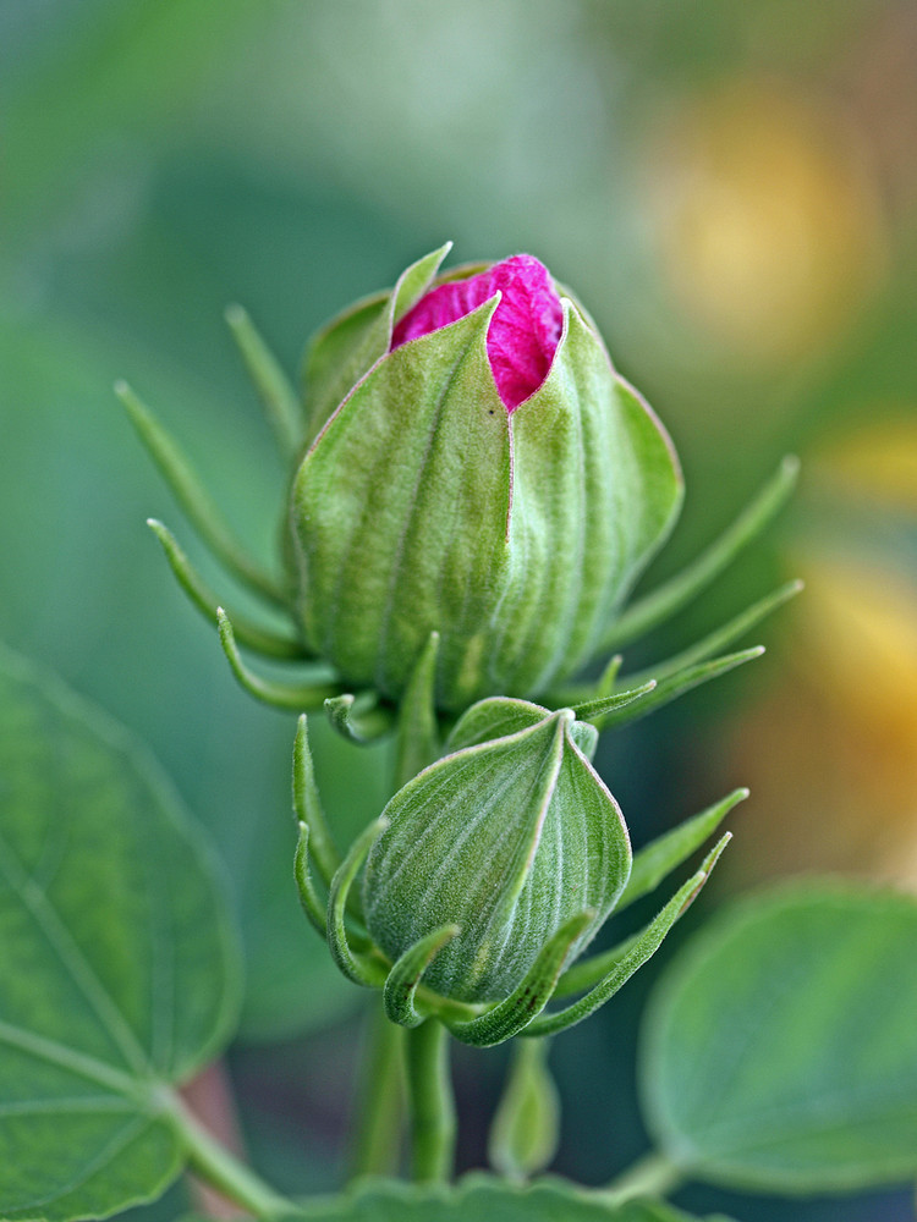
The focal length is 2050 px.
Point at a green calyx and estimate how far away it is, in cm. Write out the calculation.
Position in the image: (455, 526)
Edge pixels: (166, 477), (792, 584)
Span in pixels = sqrt((792 - 166)^2 + (584 - 477)^2) = 635 px
True span ≈ 4.7 cm
Distance from the camera = focal length * true span / span in pixels = 2050 * 4.7 / 635 = 15.2 cm
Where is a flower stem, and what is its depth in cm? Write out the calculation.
Position in the image: (379, 1099)
Edge pixels: (374, 1174), (382, 1008)
Span in pixels = sqrt((382 - 374)^2 + (1174 - 1008)^2) = 166 px
True span ≈ 1.5 cm
Distance from the camera = focal length * true span / span in pixels = 2050 * 1.5 / 166 = 18.5 cm
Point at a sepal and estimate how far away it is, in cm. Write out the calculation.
Position in the image: (498, 851)
Edge pixels: (424, 980), (574, 719)
Span in pixels = sqrt((574 - 424)^2 + (980 - 719)^2) = 301 px
True span ≈ 2.1 cm
Distance from the camera = focal length * true span / span in pixels = 2050 * 2.1 / 301 = 14.3 cm
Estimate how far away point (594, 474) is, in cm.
14.9
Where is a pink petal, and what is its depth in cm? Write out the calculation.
Position in the image: (508, 324)
Edge pixels: (422, 297), (559, 340)
Span in pixels = sqrt((559 - 422)^2 + (340 - 297)^2) = 144 px
True span ≈ 1.0 cm
Distance from the camera = focal length * true span / span in pixels = 2050 * 1.0 / 144 = 14.2 cm
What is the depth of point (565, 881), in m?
0.140
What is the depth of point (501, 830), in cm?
13.8
